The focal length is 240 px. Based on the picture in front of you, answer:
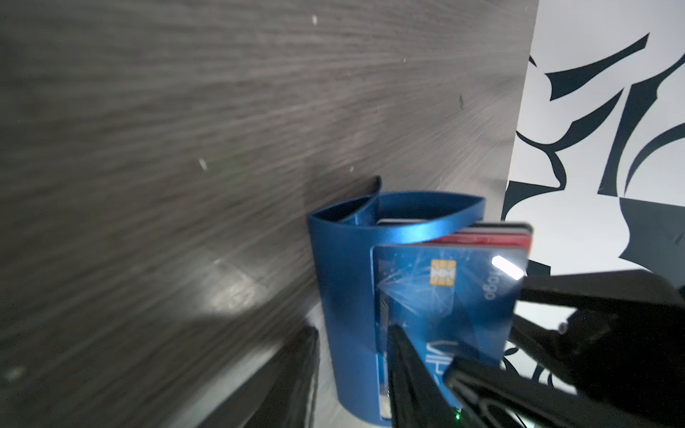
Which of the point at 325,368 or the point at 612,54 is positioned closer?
the point at 325,368

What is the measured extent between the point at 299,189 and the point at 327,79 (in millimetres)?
34

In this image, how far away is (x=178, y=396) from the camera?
0.200 ft

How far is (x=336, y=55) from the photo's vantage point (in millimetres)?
77

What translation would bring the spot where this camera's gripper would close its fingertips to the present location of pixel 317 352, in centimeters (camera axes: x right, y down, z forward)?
(-1.1, 0.4, 0.2)

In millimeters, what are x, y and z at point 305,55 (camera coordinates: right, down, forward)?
(-11, -41, 69)

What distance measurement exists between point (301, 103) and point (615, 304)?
131 mm

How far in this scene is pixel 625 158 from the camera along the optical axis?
0.39 metres

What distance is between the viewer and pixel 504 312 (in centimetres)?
8.5

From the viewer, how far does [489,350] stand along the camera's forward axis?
0.299 ft

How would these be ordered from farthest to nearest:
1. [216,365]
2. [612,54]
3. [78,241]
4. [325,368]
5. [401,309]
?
[612,54], [325,368], [401,309], [216,365], [78,241]

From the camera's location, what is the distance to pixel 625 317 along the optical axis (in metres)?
0.09

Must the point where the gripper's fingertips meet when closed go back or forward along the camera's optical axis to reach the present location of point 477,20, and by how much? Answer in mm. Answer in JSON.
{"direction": "forward", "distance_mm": 73}

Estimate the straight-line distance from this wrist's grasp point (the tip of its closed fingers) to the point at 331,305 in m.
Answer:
0.02

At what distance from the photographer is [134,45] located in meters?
0.04

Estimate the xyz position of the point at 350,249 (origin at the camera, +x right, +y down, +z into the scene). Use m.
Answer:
(0.002, 0.012, 0.076)

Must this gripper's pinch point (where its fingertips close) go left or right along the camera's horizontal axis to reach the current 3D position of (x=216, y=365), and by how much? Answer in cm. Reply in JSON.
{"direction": "left", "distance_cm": 3.6}

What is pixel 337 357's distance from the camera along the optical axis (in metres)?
0.10

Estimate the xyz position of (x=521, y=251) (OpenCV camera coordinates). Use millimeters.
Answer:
(55, 13, 75)

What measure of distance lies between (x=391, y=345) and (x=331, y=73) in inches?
3.58

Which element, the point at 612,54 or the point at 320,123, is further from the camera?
the point at 612,54

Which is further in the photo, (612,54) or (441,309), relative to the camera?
(612,54)

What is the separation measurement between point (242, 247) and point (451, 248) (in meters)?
0.06

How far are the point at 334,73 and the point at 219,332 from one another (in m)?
0.08

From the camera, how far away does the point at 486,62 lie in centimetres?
20.8

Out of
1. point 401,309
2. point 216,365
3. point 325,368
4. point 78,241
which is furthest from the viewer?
point 325,368

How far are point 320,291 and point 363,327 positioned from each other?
2.0cm
